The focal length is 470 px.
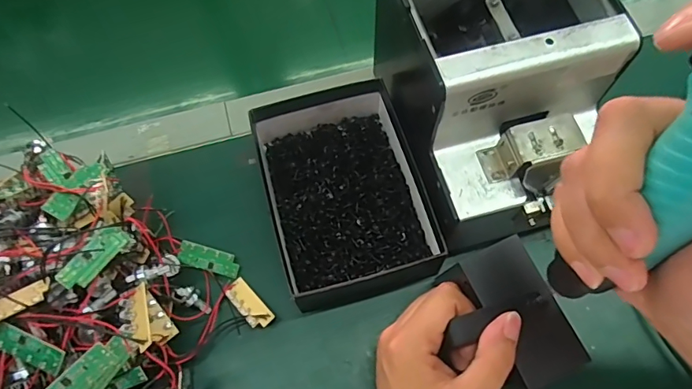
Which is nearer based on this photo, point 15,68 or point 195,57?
point 15,68

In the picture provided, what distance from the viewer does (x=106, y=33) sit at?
0.775 meters

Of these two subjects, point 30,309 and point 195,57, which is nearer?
point 30,309

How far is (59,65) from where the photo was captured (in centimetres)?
77.3

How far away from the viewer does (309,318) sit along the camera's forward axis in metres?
0.360

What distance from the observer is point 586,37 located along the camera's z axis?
0.278 meters

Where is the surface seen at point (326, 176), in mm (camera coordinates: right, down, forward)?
(-16, -15, 402)

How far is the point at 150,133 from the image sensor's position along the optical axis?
17.25 inches

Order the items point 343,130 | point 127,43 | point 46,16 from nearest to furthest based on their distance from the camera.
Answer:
1. point 343,130
2. point 46,16
3. point 127,43

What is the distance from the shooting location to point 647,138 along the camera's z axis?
0.519ft

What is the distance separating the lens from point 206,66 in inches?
36.24

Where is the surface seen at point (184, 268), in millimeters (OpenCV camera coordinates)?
(-123, 57, 363)

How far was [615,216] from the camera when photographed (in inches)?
6.33

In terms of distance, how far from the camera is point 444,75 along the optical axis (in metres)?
0.270

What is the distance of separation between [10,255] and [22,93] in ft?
1.939

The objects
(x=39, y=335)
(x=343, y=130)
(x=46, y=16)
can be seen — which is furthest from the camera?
(x=46, y=16)

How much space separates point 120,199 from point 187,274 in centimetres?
7.8

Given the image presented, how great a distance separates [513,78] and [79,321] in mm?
299

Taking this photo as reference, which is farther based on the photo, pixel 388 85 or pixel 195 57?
pixel 195 57

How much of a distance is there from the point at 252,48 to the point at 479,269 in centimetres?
72.4

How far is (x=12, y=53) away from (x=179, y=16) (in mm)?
259

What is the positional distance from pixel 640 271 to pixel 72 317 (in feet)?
0.996

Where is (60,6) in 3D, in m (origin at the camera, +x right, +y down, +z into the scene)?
(-0.425, -0.280, 0.706)
